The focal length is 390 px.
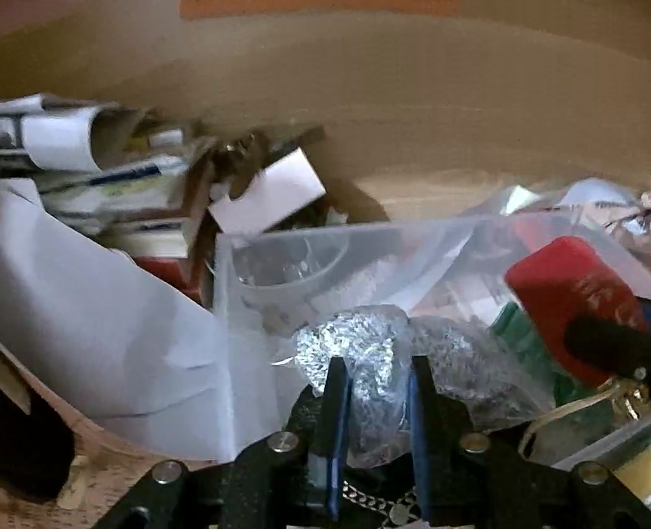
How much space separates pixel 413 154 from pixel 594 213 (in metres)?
0.251

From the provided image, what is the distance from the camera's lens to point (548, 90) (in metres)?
0.283

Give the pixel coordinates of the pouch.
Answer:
(569, 287)

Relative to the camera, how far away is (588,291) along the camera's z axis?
13.4 centimetres

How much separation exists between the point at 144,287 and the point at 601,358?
22.6cm

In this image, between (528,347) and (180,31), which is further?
(180,31)

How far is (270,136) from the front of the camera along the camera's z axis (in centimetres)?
29.2

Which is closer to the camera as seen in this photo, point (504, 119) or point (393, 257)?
point (393, 257)

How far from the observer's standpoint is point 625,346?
0.353ft

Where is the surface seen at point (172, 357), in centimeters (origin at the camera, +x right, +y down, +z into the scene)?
(-9.6, 5.6, 21.8)

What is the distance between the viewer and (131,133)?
0.731 feet

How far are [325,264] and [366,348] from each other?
0.126m

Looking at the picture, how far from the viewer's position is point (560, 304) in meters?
0.141

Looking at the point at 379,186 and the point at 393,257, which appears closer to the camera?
the point at 393,257

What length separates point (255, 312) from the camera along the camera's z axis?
0.241 metres

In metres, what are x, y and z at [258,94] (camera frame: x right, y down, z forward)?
(-0.054, -0.128, 0.270)

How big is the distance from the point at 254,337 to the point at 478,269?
0.609ft

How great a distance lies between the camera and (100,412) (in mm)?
179

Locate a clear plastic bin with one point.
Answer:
(281, 249)
